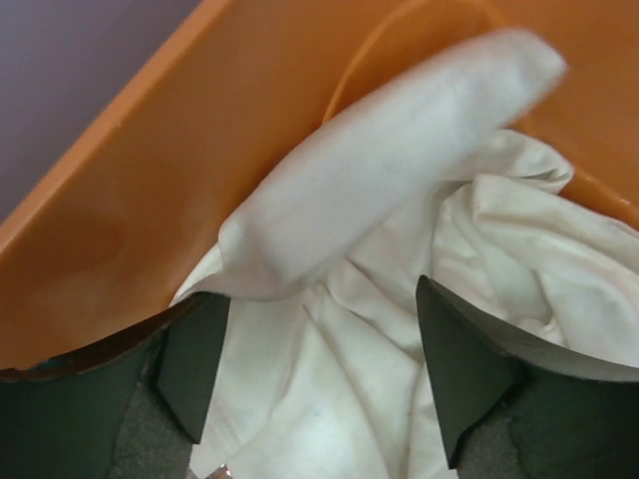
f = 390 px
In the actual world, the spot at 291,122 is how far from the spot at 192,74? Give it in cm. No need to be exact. ~5 centimetres
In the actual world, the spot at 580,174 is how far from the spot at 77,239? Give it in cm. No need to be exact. ~20 centimetres
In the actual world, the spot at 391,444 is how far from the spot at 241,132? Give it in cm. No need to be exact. ~16 centimetres
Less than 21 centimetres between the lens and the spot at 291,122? yes
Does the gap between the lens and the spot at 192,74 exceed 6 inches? no
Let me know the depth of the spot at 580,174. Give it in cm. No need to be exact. ~18 centimetres
